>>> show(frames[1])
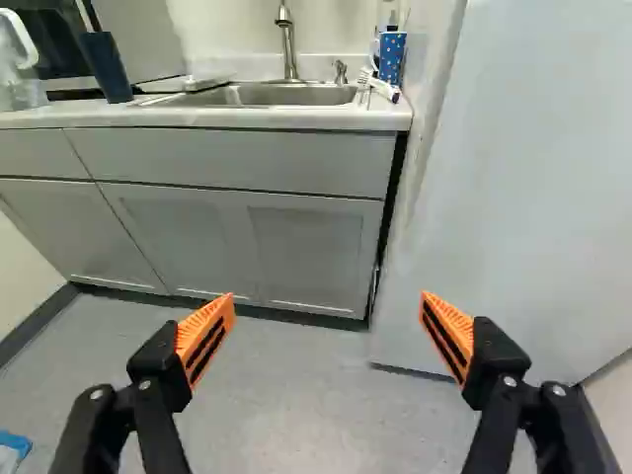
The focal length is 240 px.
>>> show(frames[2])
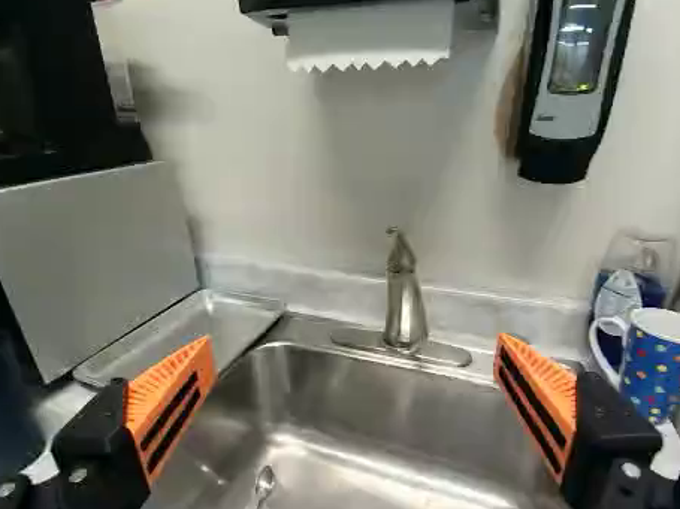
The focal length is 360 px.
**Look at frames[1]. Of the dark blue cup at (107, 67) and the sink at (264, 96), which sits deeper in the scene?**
The sink is the more distant one.

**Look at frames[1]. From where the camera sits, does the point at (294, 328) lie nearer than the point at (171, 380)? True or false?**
false

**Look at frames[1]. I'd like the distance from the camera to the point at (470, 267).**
Roughly 53.0 centimetres.

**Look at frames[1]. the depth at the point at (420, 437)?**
68.6 centimetres from the camera.

